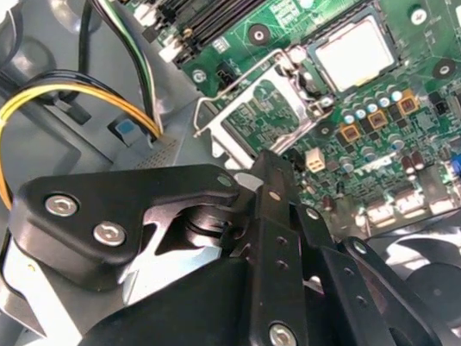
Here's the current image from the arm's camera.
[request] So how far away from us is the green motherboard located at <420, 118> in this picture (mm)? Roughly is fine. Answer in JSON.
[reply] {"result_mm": 213}
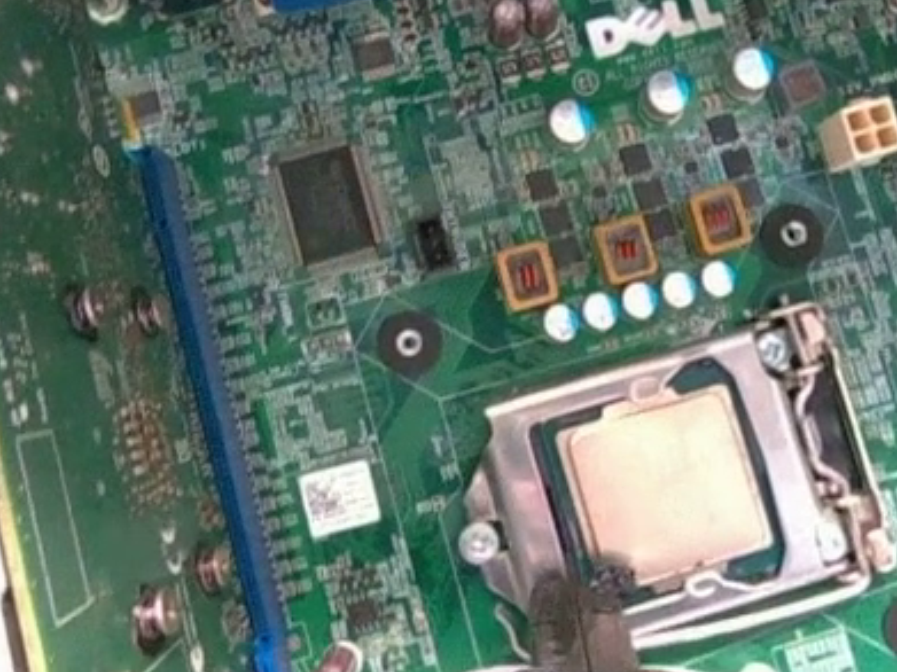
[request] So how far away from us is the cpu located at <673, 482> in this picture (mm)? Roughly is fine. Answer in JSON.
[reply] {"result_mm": 161}
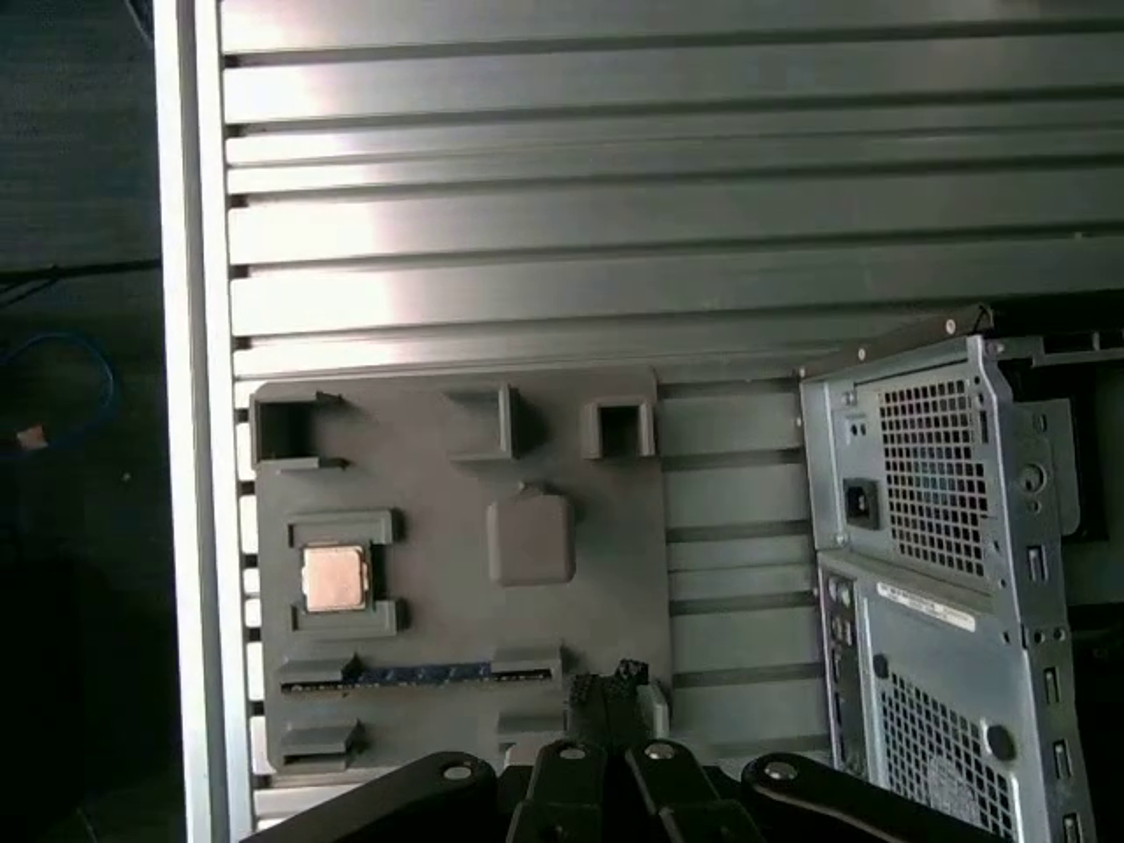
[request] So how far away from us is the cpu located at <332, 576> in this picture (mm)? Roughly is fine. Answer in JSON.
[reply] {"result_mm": 360}
